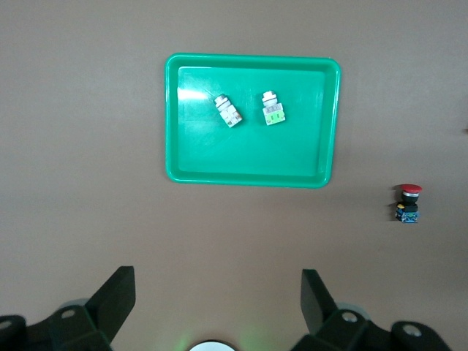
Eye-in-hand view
What's the actual width across the green tray, in metres? A rough figure will do. Digits only.

0.33

What's the z-distance of the green tray from the camera, in metres? A rough figure will do. Digits only.

0.59

